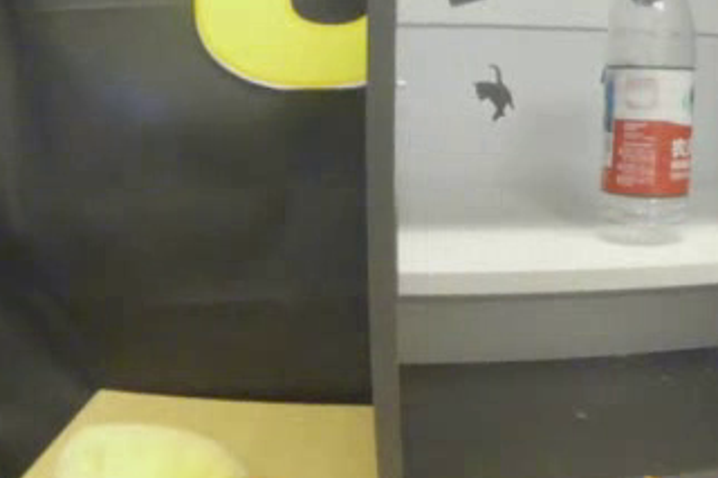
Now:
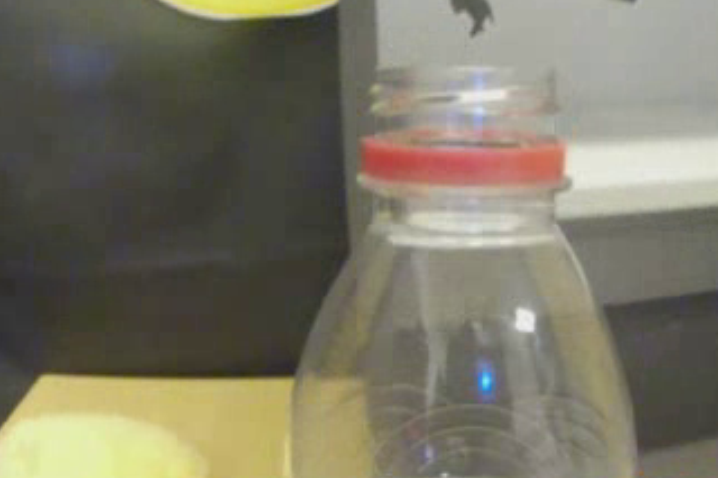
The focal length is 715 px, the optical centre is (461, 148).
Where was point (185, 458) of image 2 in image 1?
[227, 466]
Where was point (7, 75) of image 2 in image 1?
[86, 126]
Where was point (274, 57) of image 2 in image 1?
[324, 124]
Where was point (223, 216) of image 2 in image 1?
[272, 260]
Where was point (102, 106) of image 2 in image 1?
[170, 159]
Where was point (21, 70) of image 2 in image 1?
[98, 123]
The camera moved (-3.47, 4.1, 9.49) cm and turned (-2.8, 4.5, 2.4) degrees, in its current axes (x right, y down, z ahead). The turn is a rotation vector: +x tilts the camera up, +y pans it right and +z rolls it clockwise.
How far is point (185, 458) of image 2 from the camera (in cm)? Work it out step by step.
Same point in image 1: (227, 466)
Lens distortion: too large to triangulate
Depth ≈ 46.3 cm
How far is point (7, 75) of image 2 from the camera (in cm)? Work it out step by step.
Same point in image 1: (86, 126)
Lens distortion: too large to triangulate
Depth ≈ 65.3 cm
